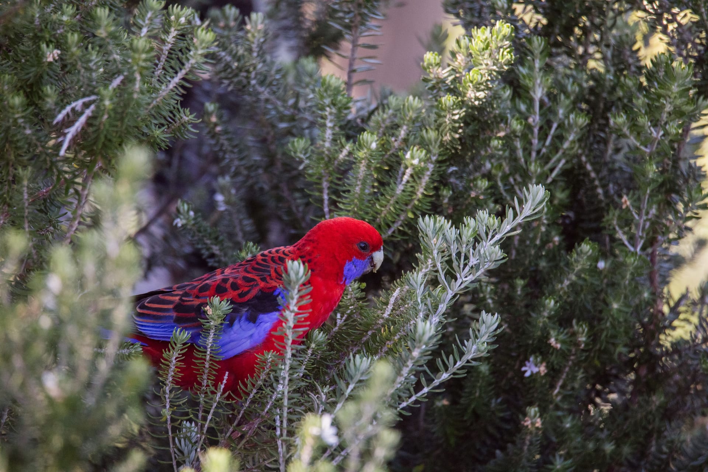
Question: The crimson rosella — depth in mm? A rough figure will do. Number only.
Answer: 533

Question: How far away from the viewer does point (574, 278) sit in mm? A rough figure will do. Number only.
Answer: 551

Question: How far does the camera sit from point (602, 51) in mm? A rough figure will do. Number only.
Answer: 639

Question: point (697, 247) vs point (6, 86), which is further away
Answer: point (697, 247)

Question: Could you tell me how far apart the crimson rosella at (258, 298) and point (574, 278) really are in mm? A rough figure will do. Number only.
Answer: 233

